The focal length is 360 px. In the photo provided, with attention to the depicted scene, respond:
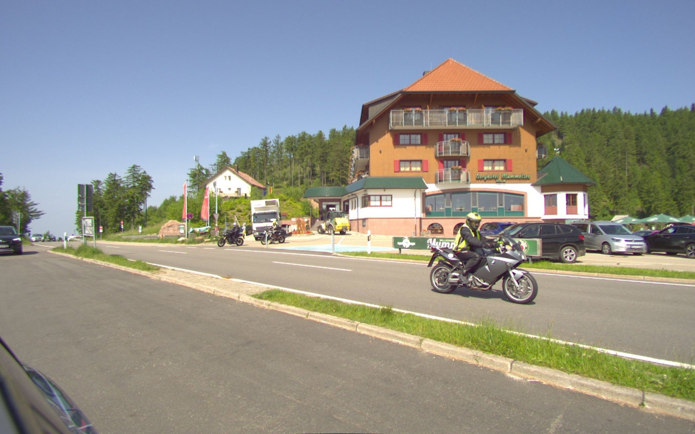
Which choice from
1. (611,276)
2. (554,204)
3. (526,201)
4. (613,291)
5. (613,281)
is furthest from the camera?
(554,204)

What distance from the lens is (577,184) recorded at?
37803mm

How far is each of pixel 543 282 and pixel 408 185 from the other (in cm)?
2914

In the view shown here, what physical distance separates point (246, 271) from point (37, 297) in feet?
16.3

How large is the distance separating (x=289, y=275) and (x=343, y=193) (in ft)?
118

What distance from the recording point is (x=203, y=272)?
11093 mm

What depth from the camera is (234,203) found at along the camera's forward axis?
71.7 metres

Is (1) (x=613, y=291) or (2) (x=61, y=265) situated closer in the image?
(1) (x=613, y=291)

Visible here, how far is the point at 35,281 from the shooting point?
984 centimetres

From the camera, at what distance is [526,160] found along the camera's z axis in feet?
129

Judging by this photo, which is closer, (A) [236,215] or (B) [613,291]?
(B) [613,291]

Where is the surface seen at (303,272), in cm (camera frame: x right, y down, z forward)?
(-120, 169, 1106)

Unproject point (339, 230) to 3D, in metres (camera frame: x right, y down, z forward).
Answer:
(-0.27, 1.41, 35.79)

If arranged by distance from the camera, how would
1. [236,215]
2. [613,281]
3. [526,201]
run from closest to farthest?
[613,281]
[526,201]
[236,215]

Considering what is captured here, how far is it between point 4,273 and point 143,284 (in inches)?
263

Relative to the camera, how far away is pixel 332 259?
16.1 meters

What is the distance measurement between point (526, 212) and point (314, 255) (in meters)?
30.2

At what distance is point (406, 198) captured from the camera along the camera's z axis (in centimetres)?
3814

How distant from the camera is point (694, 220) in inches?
1541

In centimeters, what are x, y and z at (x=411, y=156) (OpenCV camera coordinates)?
(754, -630, 3956)

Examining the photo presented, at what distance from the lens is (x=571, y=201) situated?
125 feet

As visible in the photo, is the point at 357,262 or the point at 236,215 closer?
the point at 357,262

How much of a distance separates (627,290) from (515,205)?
3485 centimetres
